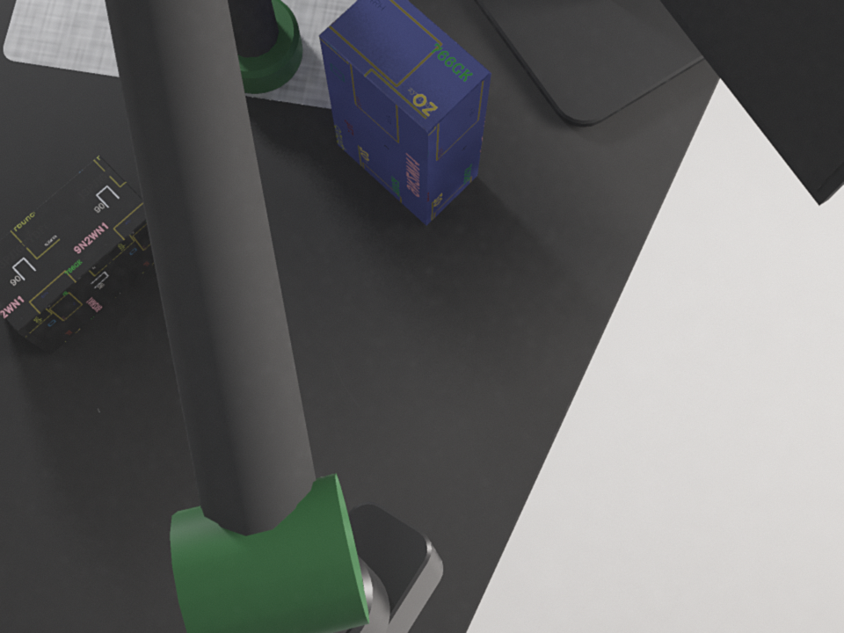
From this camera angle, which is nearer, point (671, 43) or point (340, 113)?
point (340, 113)

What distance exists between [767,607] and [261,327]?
1458 mm

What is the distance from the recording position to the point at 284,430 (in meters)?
0.401

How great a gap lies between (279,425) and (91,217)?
1.460 feet

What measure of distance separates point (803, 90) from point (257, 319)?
18.00 inches

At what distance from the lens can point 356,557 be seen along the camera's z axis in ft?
1.424

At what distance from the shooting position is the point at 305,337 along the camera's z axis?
842 mm

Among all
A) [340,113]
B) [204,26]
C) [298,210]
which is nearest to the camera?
[204,26]

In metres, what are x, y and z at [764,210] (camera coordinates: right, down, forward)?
(0.562, -0.174, 1.826)

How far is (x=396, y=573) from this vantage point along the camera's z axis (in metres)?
0.536

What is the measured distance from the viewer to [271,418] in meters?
0.398

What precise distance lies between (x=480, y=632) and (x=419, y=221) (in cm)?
96.4

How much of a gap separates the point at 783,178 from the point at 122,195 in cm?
133.2

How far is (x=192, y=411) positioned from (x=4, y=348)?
0.496 meters

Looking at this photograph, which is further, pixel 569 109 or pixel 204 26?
pixel 569 109

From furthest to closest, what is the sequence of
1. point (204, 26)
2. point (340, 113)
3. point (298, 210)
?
point (298, 210) > point (340, 113) > point (204, 26)

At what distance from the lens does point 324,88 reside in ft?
2.933

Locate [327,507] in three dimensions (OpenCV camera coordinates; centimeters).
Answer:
(-3.4, 6.9, 40.0)

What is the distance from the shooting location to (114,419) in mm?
826

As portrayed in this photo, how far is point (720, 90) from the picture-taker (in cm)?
188.0

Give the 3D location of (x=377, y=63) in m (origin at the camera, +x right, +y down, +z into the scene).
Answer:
(-0.028, -0.161, 0.707)

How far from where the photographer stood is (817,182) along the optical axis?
2.476 feet
